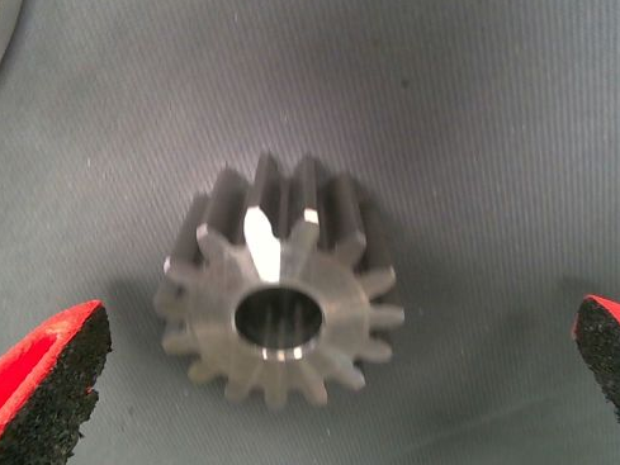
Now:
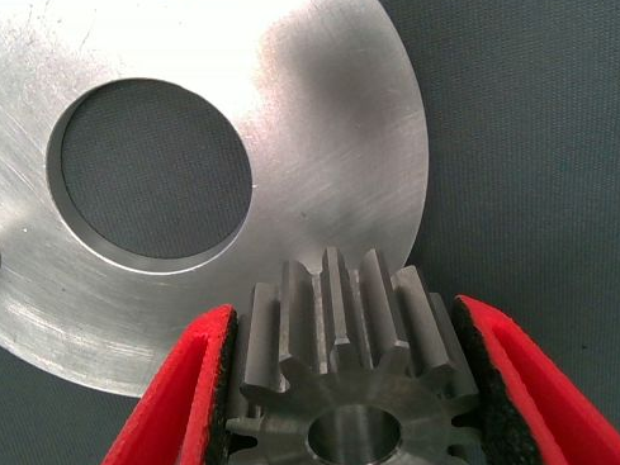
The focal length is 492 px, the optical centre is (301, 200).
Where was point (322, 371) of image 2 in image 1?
moved
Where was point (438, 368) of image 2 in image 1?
on the gripper
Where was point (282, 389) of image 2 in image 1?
moved
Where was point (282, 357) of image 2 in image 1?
on the gripper
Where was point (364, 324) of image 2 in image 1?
on the gripper
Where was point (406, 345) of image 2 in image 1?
on the gripper
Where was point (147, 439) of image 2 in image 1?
on the gripper
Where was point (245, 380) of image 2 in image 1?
on the gripper
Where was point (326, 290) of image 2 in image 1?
on the gripper
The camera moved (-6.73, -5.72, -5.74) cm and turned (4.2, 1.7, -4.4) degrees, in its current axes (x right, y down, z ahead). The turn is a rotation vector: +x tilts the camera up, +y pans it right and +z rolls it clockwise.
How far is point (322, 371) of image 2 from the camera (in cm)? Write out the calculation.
Match in image 1: it moved, so can't triangulate
Depth by eye: about 7.2 cm
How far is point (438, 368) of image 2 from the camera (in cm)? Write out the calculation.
Match in image 1: it moves with the camera, so can't triangulate
Depth by eye: about 7.3 cm
